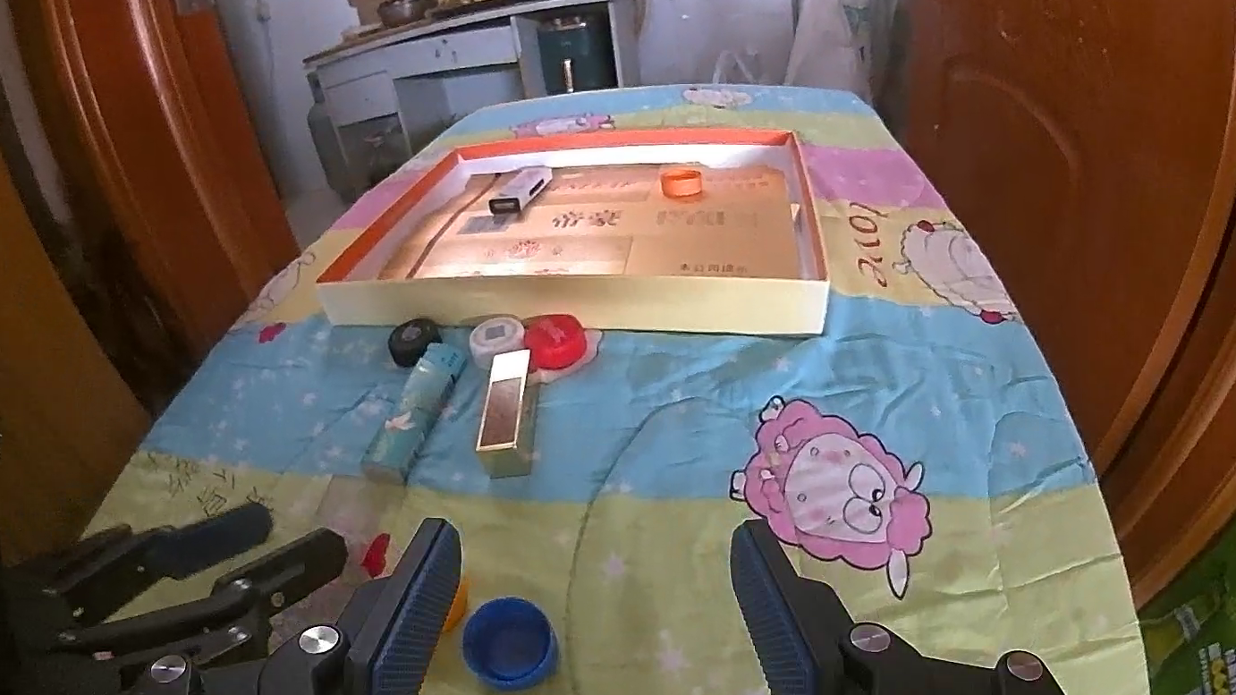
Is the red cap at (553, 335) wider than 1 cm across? Yep.
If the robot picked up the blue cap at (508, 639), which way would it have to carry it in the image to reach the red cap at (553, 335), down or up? Up.
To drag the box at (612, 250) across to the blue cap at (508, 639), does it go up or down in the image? Down.
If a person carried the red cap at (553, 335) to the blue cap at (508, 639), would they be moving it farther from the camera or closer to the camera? Closer.
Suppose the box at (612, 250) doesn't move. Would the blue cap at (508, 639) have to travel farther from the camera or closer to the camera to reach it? Farther.
